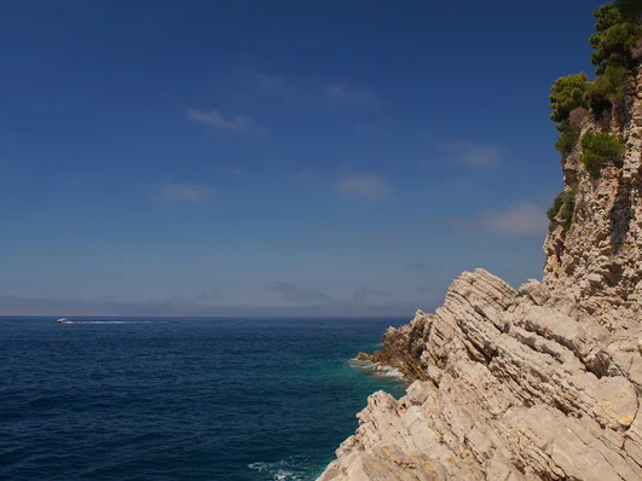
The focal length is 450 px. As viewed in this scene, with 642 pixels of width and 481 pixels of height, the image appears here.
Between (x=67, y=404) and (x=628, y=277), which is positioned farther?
(x=67, y=404)

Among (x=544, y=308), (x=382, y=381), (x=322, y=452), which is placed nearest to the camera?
(x=544, y=308)

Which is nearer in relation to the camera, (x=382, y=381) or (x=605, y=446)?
(x=605, y=446)

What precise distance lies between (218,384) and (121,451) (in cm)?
2637

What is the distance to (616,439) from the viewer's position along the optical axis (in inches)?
573

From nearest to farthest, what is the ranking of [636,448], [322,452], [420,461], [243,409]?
[636,448]
[420,461]
[322,452]
[243,409]

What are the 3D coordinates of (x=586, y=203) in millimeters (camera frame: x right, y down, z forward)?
(21279, -2949, 35647)

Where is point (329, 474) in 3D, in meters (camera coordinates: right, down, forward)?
(0.39, 10.43, 20.17)

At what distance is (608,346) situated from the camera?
19.0 meters

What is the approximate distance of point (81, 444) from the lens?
37108 millimetres

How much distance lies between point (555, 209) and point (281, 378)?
42.4m

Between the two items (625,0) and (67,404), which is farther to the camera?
(67,404)

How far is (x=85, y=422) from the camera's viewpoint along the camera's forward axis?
1701 inches

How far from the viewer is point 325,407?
48.4 m

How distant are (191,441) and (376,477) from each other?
27.2 metres

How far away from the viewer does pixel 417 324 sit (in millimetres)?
68205

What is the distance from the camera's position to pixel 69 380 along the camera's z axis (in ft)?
209

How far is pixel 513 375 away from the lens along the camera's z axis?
22.7 metres

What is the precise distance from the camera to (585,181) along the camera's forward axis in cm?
3636

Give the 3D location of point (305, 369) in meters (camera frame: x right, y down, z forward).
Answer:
(-2.52, 21.03, 74.03)

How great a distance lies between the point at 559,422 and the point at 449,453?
14.4ft

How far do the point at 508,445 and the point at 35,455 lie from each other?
3440 centimetres

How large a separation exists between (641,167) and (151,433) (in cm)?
4292
